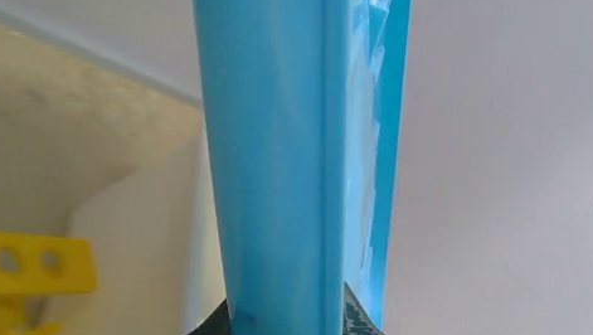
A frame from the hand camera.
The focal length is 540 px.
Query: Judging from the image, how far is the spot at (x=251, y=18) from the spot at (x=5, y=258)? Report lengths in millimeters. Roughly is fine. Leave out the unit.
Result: 339
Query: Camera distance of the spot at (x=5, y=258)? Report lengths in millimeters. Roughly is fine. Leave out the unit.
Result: 343
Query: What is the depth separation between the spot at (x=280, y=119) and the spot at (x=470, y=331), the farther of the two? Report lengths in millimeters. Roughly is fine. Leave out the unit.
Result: 697
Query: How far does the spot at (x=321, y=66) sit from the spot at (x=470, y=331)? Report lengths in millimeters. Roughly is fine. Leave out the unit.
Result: 784
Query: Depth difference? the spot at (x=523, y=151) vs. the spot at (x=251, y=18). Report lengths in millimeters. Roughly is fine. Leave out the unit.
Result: 708
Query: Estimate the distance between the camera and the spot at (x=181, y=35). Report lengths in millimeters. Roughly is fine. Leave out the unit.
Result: 713
